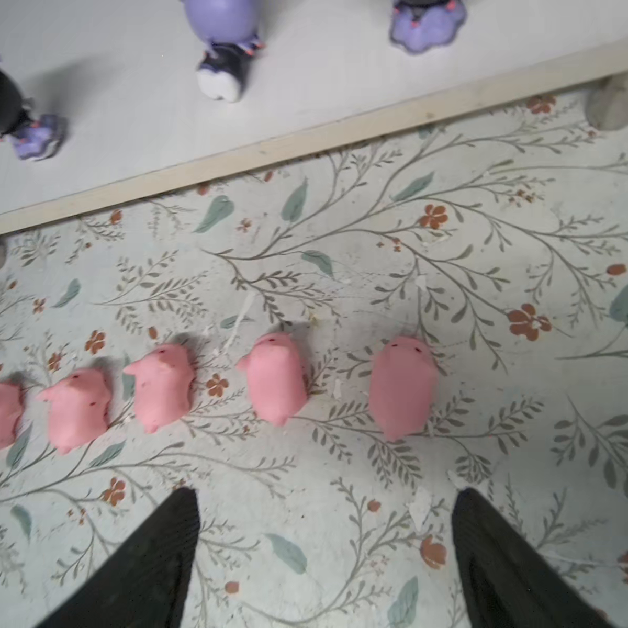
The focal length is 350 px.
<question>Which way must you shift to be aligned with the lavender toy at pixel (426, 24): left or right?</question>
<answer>Right.</answer>
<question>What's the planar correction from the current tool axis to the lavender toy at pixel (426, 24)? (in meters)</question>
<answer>0.045 meters right / 0.120 meters up.</answer>
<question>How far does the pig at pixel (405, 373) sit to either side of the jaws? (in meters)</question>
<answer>0.039 meters right.</answer>
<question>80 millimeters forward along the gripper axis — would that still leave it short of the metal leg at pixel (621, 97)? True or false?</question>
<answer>True.</answer>
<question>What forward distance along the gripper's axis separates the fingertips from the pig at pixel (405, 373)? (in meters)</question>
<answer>0.073 meters.</answer>
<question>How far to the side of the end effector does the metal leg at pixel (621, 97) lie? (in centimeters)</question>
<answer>15.1 centimeters right.</answer>
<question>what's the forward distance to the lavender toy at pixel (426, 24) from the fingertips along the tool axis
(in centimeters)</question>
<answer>12.4 centimeters.</answer>
